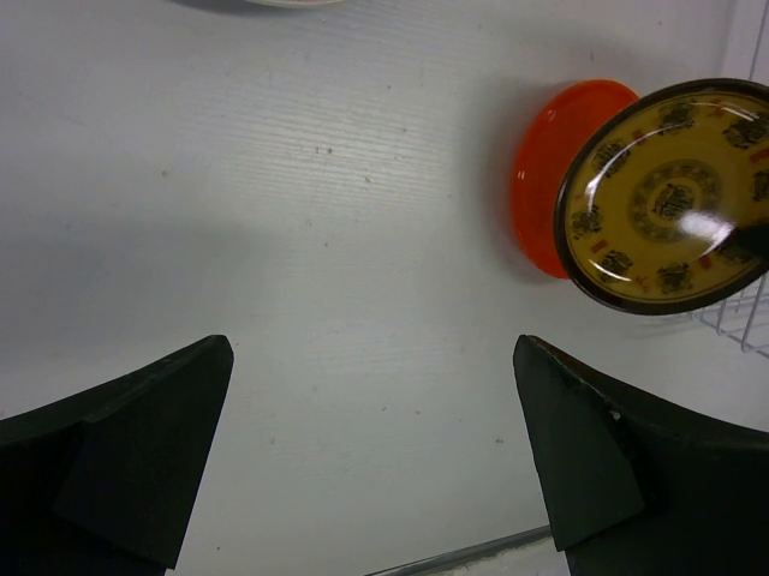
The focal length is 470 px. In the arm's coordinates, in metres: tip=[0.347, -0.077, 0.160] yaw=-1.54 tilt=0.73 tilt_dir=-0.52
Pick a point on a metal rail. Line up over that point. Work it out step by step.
Metal rail: at (481, 555)
Spot straight below the gripper: (269, 257)
Gap right in the image ≈ 0.179 m
Gap up in the image ≈ -0.315 m
Image right, in the arm's axes = (cos(yaw), sin(yaw)) = (cos(-1.54), sin(-1.54)) = (0.031, -1.000)
Image up, in the arm's axes = (-sin(yaw), cos(yaw)) = (1.000, 0.031)
Move = gap right × image right + gap up × image up = 0.179 × (0.031, -1.000) + (-0.315) × (1.000, 0.031) = (-0.309, -0.189) m
New position = tip + move = (0.347, -0.077) + (-0.309, -0.189) = (0.038, -0.266) m
Distance to move = √((-0.309)² + (-0.189)²) = 0.362 m
Lined up before the move (within 0.02 m)? 0.362 ≥ 0.02, so no
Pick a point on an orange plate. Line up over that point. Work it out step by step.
Orange plate: at (547, 180)
Spot straight below the gripper: (269, 257)
Gap right in the image ≈ 0.206 m
Gap up in the image ≈ 0.041 m
Image right, in the arm's axes = (cos(yaw), sin(yaw)) = (cos(-1.54), sin(-1.54)) = (0.031, -1.000)
Image up, in the arm's axes = (-sin(yaw), cos(yaw)) = (1.000, 0.031)
Move = gap right × image right + gap up × image up = 0.206 × (0.031, -1.000) + 0.041 × (1.000, 0.031) = (0.047, -0.205) m
New position = tip + move = (0.347, -0.077) + (0.047, -0.205) = (0.394, -0.282) m
Distance to move = √(0.047² + (-0.205)²) = 0.210 m
Lined up before the move (within 0.02 m)? 0.210 ≥ 0.02, so no
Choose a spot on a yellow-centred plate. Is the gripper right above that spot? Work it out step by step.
Yellow-centred plate: at (673, 192)
Spot straight below the gripper: (269, 257)
Gap right in the image ≈ 0.237 m
Gap up in the image ≈ 0.036 m
Image right, in the arm's axes = (cos(yaw), sin(yaw)) = (cos(-1.54), sin(-1.54)) = (0.031, -1.000)
Image up, in the arm's axes = (-sin(yaw), cos(yaw)) = (1.000, 0.031)
Move = gap right × image right + gap up × image up = 0.237 × (0.031, -1.000) + 0.036 × (1.000, 0.031) = (0.043, -0.236) m
New position = tip + move = (0.347, -0.077) + (0.043, -0.236) = (0.390, -0.313) m
Distance to move = √(0.043² + (-0.236)²) = 0.240 m
Lined up (within 0.02 m)? 0.240 ≥ 0.02, so no
